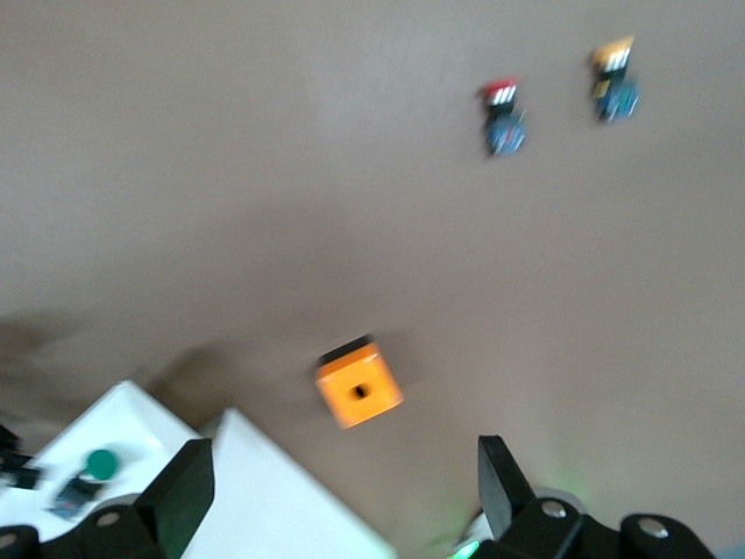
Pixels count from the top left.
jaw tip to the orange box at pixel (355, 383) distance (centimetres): 38.2
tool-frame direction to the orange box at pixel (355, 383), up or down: down
